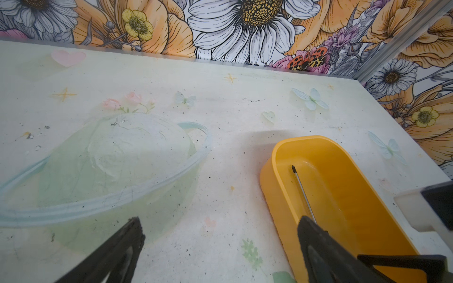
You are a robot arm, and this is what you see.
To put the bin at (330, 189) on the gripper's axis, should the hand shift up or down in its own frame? down
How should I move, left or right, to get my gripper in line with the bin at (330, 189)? right
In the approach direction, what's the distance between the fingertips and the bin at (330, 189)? 16.7 centimeters
